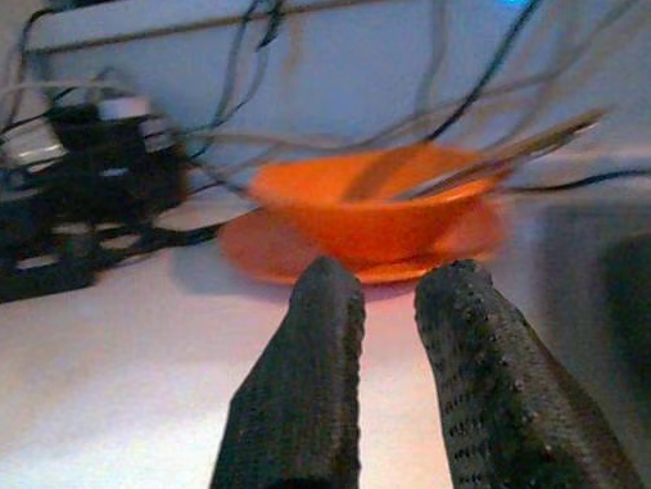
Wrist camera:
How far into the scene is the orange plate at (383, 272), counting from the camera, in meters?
About 0.331 m from the camera.
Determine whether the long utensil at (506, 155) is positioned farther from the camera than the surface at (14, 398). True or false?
true
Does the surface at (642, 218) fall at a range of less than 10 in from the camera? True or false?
false
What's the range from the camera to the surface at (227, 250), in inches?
The camera is 15.6 in from the surface at (227, 250).
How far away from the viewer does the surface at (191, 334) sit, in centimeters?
30.5 cm, roughly.
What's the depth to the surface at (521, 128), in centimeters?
49.2 cm.
